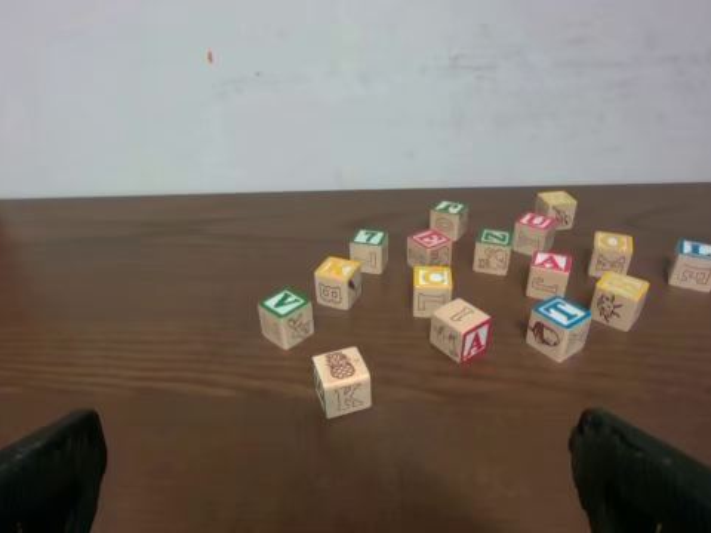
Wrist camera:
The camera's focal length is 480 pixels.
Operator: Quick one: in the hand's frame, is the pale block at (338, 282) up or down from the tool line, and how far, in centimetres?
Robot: Move 11.0cm down.
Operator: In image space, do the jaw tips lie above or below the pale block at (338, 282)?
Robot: The jaw tips appear below the pale block at (338, 282) in the 2D image.
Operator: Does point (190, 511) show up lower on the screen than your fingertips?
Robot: Yes.
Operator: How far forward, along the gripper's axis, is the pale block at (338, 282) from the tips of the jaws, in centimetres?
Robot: I'd say 27.3cm.
